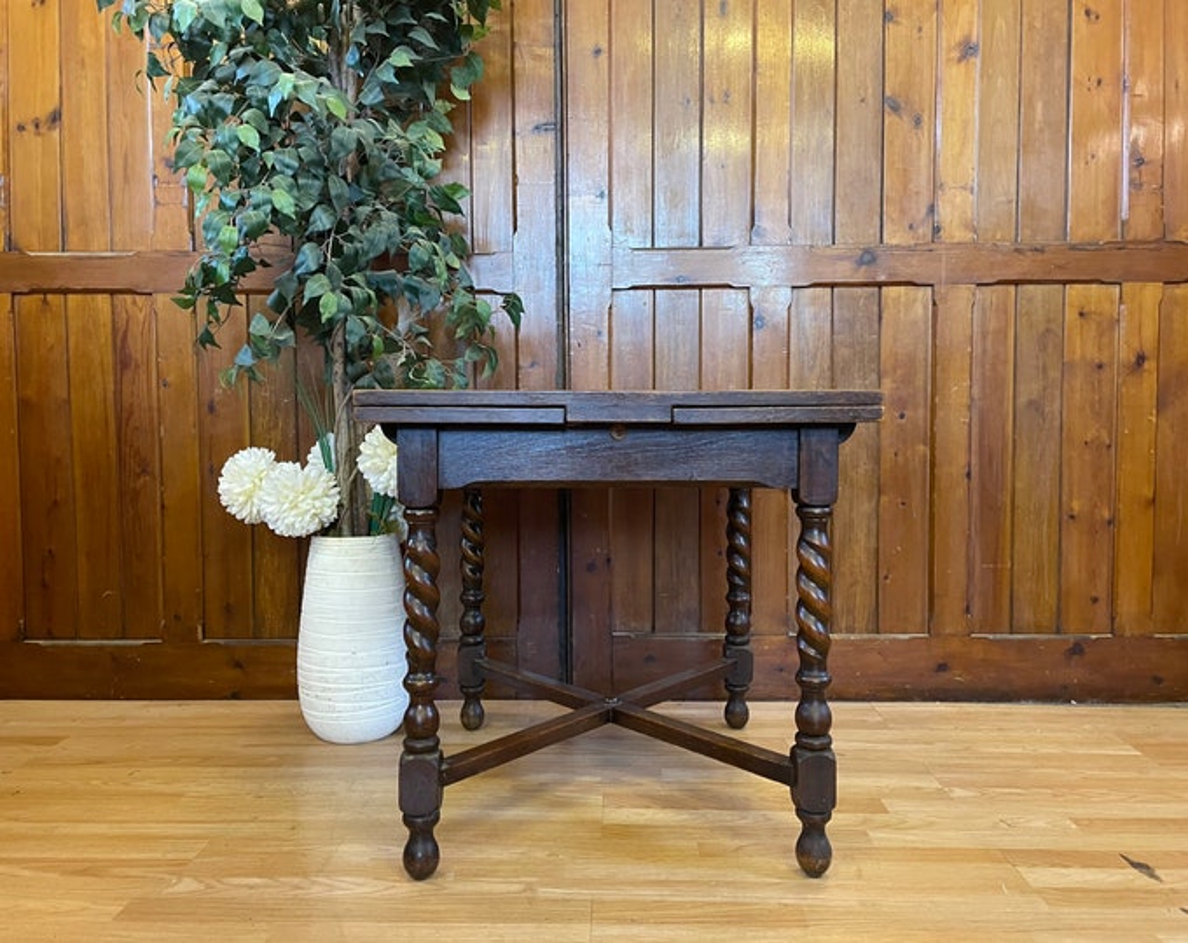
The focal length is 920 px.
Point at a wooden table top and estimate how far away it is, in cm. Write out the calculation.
Pixel: (617, 406)
Opposite edges: (355, 406), (879, 406)
Apparent span = 879 - 355 = 524 px
Actual span ~ 80.7 cm
Distance = focal length * actual span / apparent span = 920 * 80.7 / 524 = 141.7 cm
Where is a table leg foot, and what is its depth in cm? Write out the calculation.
Pixel: (421, 846)
Opposite edges: (420, 879), (423, 816)
Apparent span = sqrt((423 - 420)**2 + (879 - 816)**2) = 63 px
Actual span ~ 9.8 cm
Distance = focal length * actual span / apparent span = 920 * 9.8 / 63 = 143.1 cm
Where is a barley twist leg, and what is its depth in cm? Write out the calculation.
Pixel: (813, 694)
Opposite edges: (813, 509), (813, 875)
Apparent span = 875 - 509 = 366 px
Actual span ~ 57.5 cm
Distance = focal length * actual span / apparent span = 920 * 57.5 / 366 = 144.5 cm
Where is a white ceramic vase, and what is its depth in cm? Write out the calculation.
Pixel: (352, 640)
Opposite edges: (350, 743), (353, 536)
Apparent span = sqrt((353 - 350)**2 + (743 - 536)**2) = 207 px
Actual span ~ 42.5 cm
Distance = focal length * actual span / apparent span = 920 * 42.5 / 207 = 188.9 cm
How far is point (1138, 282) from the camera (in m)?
2.15
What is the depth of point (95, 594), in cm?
224.2
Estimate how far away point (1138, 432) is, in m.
2.17
